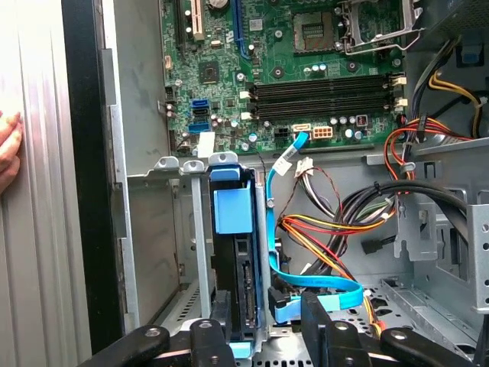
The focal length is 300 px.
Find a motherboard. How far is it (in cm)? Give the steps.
Position in the image: (260, 72)
Edge pixels: (164, 78), (402, 70)
Size in pixels = sqrt((402 - 164)^2 + (78 - 70)^2) = 238 px
Real size: about 24.5 cm
Depth = focal length * real size / size in pixels = 300 * 24.5 / 238 = 30.9 cm
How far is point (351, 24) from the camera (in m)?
0.298
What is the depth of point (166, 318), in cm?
23.7
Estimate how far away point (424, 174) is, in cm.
27.3
